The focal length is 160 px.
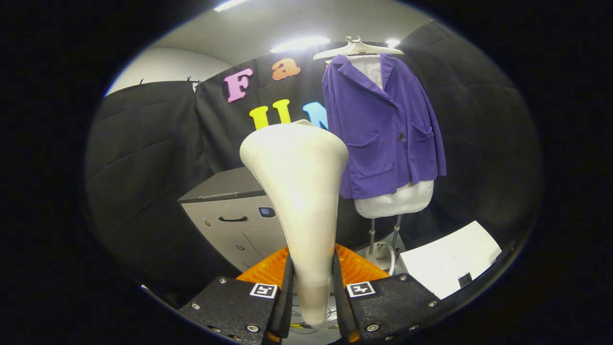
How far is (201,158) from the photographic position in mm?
746

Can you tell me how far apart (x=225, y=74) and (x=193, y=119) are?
346mm

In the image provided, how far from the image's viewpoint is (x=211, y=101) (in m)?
0.63

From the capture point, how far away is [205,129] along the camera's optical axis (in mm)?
683

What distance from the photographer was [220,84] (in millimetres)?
596

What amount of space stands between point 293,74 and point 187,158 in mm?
788

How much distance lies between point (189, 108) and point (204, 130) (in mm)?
217

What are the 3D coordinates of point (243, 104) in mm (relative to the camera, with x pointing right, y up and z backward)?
(-339, 432, -657)

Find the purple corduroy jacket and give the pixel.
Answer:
(378, 129)

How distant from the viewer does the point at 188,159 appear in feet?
2.34

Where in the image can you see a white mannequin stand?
[395, 200]

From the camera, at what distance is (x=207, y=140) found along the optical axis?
0.72 meters

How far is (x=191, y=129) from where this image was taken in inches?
26.09

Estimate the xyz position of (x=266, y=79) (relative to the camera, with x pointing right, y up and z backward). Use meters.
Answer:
(-0.219, 0.559, -0.599)

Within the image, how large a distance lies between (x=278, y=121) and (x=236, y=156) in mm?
303

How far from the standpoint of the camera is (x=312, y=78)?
58.3cm
